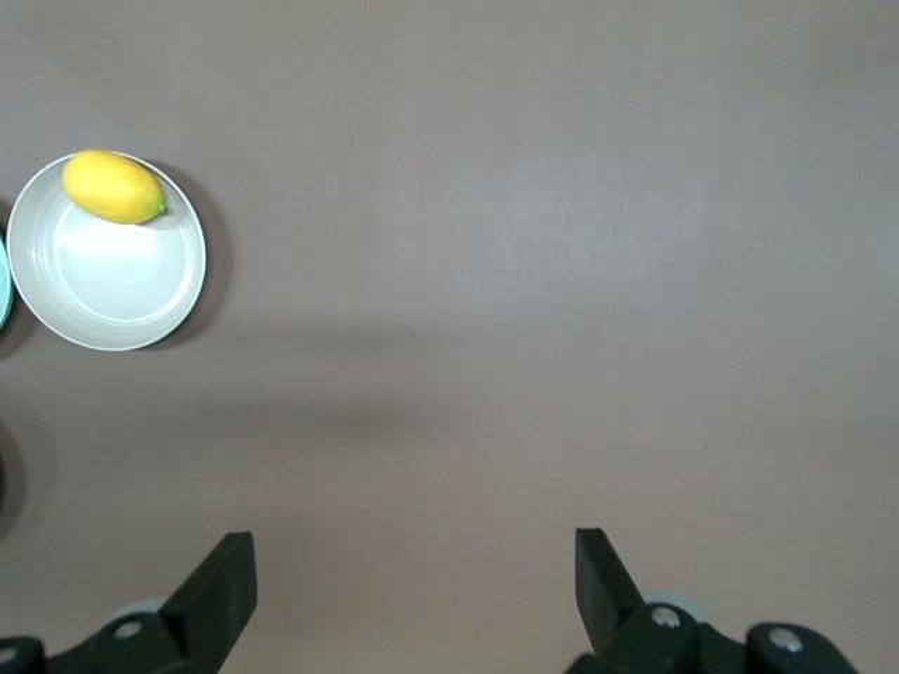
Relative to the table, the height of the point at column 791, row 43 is 0.000 m.
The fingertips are 0.411 m off the table.
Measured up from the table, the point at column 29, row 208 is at 0.021 m.
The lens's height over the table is 0.565 m.
